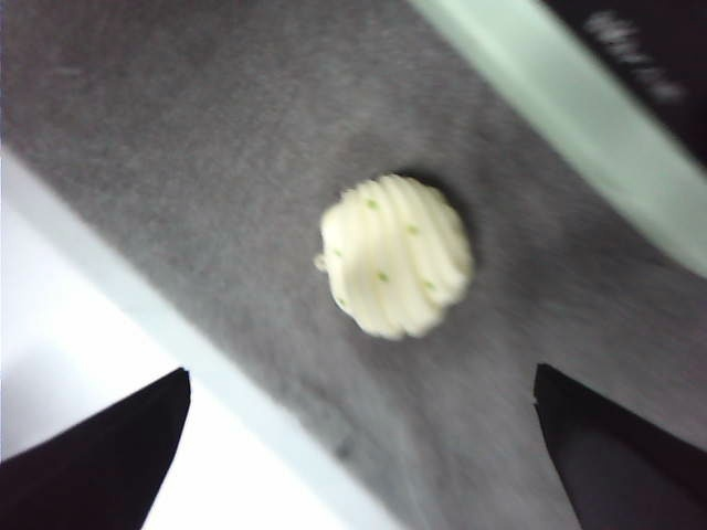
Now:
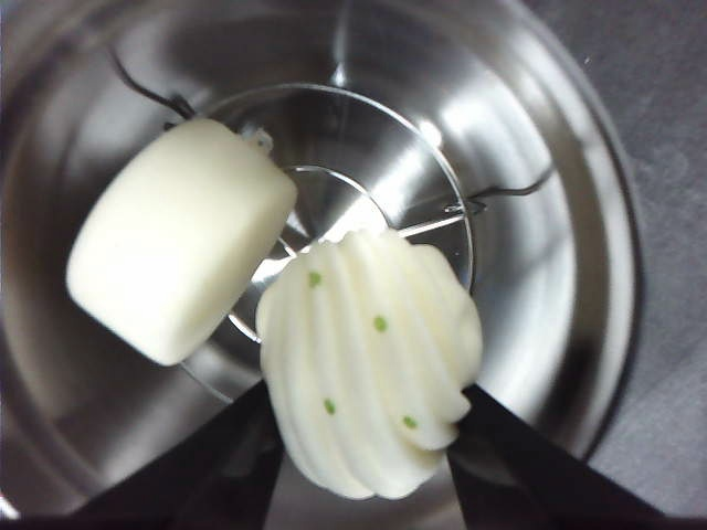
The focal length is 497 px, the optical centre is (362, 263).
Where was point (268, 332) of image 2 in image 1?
moved
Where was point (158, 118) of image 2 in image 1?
out of view
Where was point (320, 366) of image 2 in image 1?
moved
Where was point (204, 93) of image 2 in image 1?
out of view
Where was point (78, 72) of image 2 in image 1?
out of view
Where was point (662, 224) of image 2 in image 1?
out of view
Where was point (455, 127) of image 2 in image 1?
out of view
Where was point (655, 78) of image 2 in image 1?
out of view
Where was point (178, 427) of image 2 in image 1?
out of view
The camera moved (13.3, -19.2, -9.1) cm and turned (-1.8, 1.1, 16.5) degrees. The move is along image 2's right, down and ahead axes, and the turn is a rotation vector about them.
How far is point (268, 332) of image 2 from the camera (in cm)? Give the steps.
Same point in image 1: it moved, so can't triangulate
Depth by eye ≈ 9.7 cm
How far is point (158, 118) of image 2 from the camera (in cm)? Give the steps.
Same point in image 1: out of view, so can't triangulate
Depth by eye ≈ 18.0 cm
